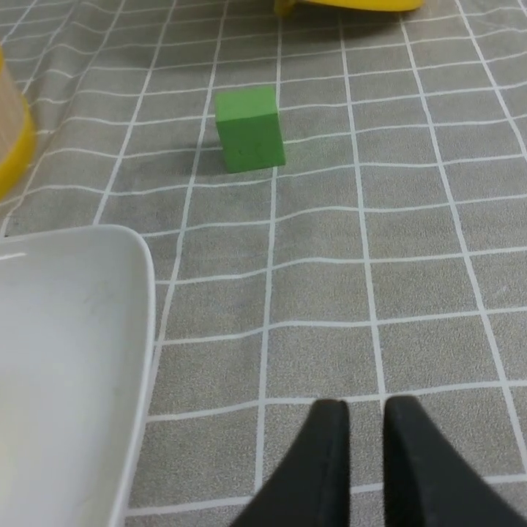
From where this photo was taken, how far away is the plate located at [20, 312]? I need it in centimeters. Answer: It's about 30.7 cm away.
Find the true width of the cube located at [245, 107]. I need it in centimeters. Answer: The cube located at [245, 107]: about 3.5 cm.
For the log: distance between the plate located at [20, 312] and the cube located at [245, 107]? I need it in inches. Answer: roughly 6.5 in
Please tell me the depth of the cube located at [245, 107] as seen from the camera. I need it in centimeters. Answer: Maybe 38.4 cm.
